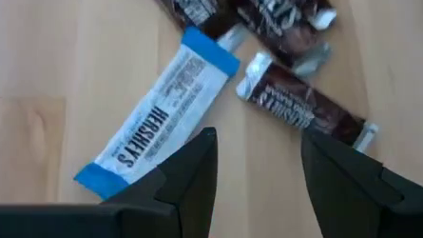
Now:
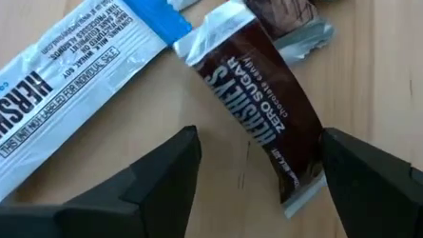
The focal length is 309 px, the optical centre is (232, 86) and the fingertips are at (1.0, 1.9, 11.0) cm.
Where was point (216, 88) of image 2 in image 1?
[264, 105]
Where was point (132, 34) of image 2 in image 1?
[207, 73]
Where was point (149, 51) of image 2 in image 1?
[219, 82]
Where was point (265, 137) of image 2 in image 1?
[303, 121]
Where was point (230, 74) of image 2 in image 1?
[269, 96]
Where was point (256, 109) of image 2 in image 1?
[291, 111]
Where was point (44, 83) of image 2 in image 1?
[162, 112]
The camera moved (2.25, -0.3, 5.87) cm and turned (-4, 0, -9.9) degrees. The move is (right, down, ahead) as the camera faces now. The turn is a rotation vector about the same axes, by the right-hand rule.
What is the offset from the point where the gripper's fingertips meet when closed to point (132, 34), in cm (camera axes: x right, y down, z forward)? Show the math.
Match in image 1: (207, 73)
Lens distortion: small
Without the rotation = (207, 73) rotated by (4, 0, 9.9) degrees = (211, 47)
Parallax in x = 211 - 132 = 79 px
Pixels from centre = 211 - 232 = -21 px
Depth = (focal length * move right - pixels from centre * move ahead) / parallax = (309 * 2.25 - (-21) * 5.87) / 79 = (695.25 - (-123.27)) / 79 = 818.52 / 79 = 10.4 cm
Right of the camera = (x - centre x) * depth / focal length = (132 - 232) * 10.4 / 309 = -3.4 cm
Down from the camera = (y - centre y) * depth / focal length = (34 - 86) * 10.4 / 309 = -1.8 cm
Offset = (right, down, depth) - fingertips = (-3.4, -1.8, 10.4) - (1.0, 1.9, 11.0) = (-4.4, -3.7, -0.6) cm
Would the fingertips close on that exact spot? no
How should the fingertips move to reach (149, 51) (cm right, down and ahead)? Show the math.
Match in image 1: (219, 82)
Lens distortion: small
Without the rotation = (219, 82) rotated by (4, 0, 9.9) degrees = (222, 58)
Parallax in x = 222 - 149 = 73 px
Pixels from centre = 222 - 232 = -10 px
Depth = (focal length * move right - pixels from centre * move ahead) / parallax = (309 * 2.25 - (-10) * 5.87) / 73 = (695.25 - (-58.7)) / 73 = 753.95 / 73 = 10.3 cm
Right of the camera = (x - centre x) * depth / focal length = (149 - 232) * 10.3 / 309 = -2.8 cm
Down from the camera = (y - centre y) * depth / focal length = (51 - 86) * 10.3 / 309 = -1.2 cm
Offset = (right, down, depth) - fingertips = (-2.8, -1.2, 10.3) - (1.0, 1.9, 11.0) = (-3.8, -3.1, -0.7) cm
Would the fingertips close on that exact spot? no
